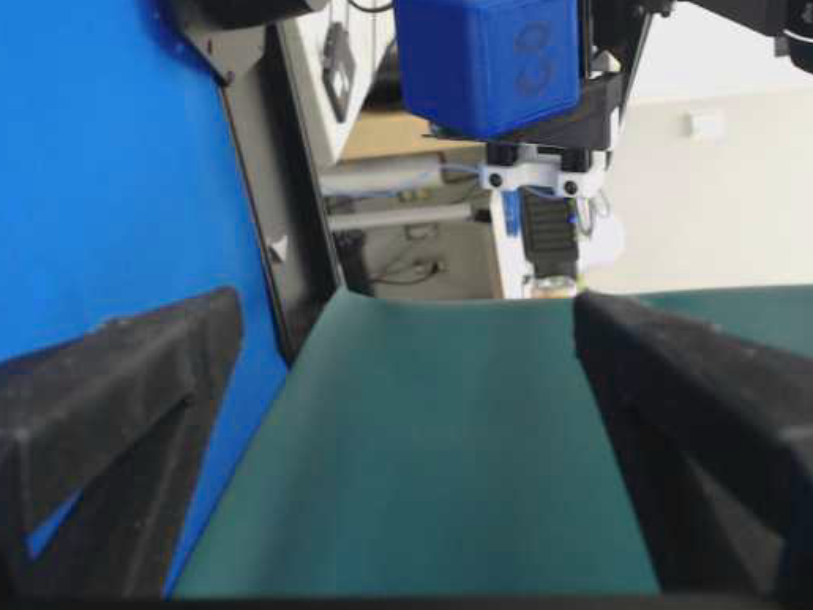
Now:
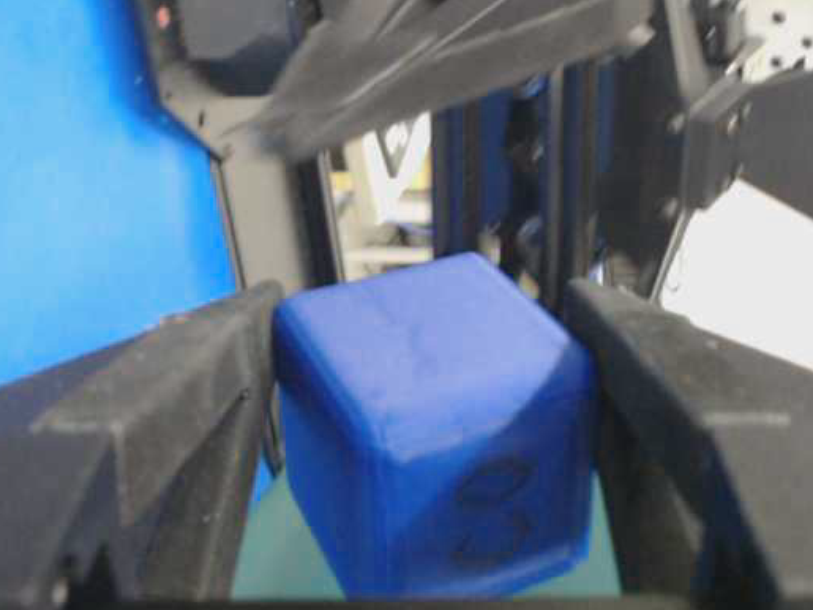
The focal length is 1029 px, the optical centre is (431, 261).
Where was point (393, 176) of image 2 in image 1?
[341, 121]
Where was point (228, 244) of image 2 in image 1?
[235, 160]
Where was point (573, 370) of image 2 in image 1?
moved
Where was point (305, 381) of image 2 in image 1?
moved
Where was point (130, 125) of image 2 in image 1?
[155, 51]
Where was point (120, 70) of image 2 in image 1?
[144, 4]
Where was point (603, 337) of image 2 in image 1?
on the gripper
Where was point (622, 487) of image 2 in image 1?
on the gripper
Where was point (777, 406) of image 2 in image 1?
on the gripper
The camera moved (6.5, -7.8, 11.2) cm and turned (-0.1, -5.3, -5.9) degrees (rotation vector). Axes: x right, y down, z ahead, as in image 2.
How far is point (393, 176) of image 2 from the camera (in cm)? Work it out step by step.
Same point in image 1: (341, 121)
Lens distortion: small
Corrected for the turn = (341, 121) rotated by (0.1, 5.3, 5.9) degrees = (451, 116)
Parallax in y = 116 − 176 = -60 px
Pixels from centre = 116 − 261 = -145 px
Depth = (focal length × move down − pixels from centre × move ahead) ÷ parallax = (1029 × (-7.8) − (-145) × 11.2) ÷ (-60) = (-8026.2 − (-1624)) ÷ (-60) = -6402.2 ÷ (-60) = 106.7 cm
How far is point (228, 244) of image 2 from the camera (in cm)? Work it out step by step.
Same point in image 1: (235, 160)
Lens distortion: small
Corrected for the turn = (235, 160) rotated by (0.1, 5.3, 5.9) degrees = (343, 145)
Parallax in x = 343 − 228 = 115 px
Pixels from centre = 343 − 431 = -88 px
Depth = (focal length × move right − pixels from centre × move ahead) ÷ parallax = (1029 × 6.5 − (-88) × 11.2) ÷ 115 = (6688.5 − (-985.6)) ÷ 115 = 7674.1 ÷ 115 = 66.7 cm
